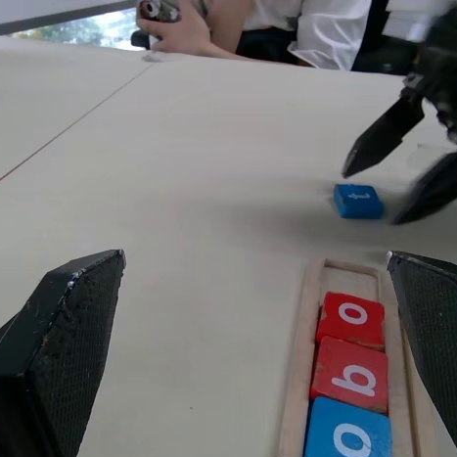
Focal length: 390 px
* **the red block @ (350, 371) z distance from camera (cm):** 17
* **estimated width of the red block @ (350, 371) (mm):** 31
